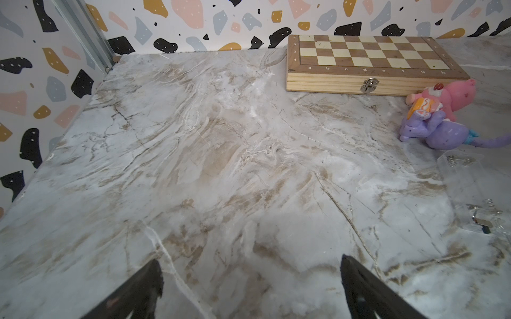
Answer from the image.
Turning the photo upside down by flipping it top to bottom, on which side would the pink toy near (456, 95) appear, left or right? Right.
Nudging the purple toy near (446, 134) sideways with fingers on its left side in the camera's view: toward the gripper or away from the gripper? Away from the gripper.
